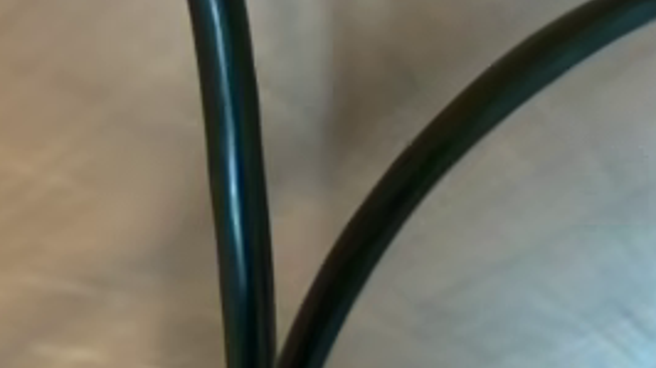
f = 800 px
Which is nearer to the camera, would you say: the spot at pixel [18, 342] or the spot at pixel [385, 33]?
The spot at pixel [385, 33], by the look of it.
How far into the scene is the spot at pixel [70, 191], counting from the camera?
It's about 13.6 cm away.
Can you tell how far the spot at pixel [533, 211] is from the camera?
It's roughly 12.5 cm from the lens.
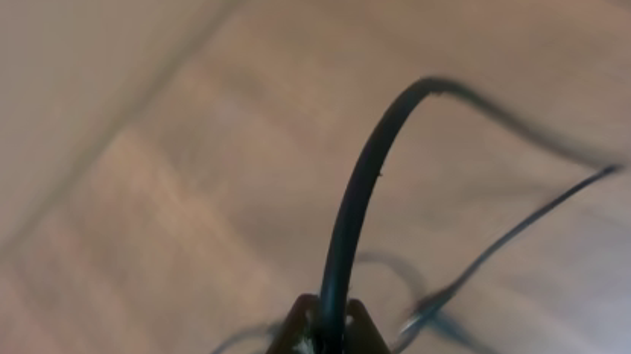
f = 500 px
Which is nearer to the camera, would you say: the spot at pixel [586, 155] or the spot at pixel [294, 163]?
The spot at pixel [586, 155], by the look of it.
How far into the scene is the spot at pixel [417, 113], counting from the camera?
It's about 42.3 cm away.
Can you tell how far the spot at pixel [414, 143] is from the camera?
It's roughly 41.6 cm from the lens.
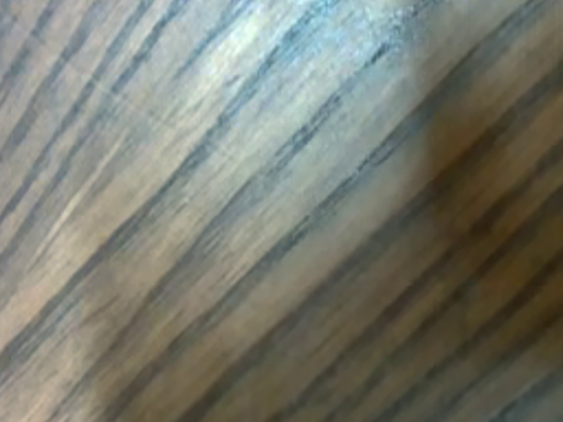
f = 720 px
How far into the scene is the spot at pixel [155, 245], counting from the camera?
It's about 10.9 cm away.
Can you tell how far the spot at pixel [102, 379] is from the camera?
It's roughly 11.6 cm from the lens.
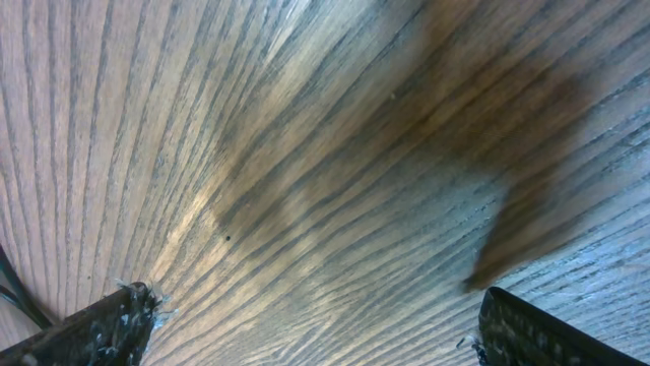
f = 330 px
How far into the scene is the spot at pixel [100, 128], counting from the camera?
It's about 11.9 cm away.
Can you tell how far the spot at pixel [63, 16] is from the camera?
It's roughly 9.9 cm from the lens.
